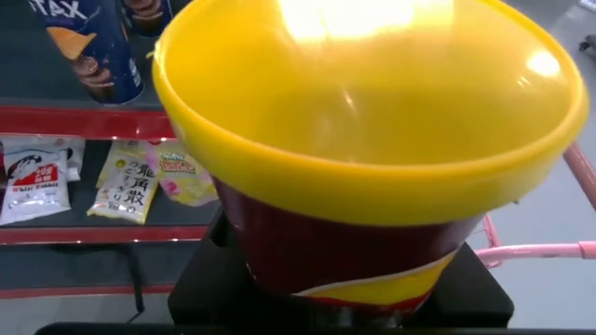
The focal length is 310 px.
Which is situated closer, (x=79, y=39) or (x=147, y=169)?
(x=79, y=39)

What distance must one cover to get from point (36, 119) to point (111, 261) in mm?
850

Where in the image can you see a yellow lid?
(363,121)

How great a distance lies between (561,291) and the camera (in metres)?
1.378

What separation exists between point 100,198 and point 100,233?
0.083 m

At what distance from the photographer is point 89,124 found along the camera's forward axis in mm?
374

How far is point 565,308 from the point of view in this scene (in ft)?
4.413

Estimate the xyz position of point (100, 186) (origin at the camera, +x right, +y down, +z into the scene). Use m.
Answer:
(-0.477, 0.048, 0.742)

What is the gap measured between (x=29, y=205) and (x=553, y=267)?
6.673ft

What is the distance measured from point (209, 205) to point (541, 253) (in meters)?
0.675

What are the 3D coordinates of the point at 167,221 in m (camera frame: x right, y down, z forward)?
(-0.309, 0.132, 0.735)

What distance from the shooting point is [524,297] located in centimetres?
134.3

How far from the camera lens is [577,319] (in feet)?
4.362

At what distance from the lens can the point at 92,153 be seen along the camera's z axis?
2.603ft

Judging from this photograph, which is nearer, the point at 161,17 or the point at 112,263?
the point at 161,17

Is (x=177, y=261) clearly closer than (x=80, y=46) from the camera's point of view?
No

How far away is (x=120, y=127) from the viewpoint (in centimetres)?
38.2

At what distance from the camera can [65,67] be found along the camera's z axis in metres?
0.399
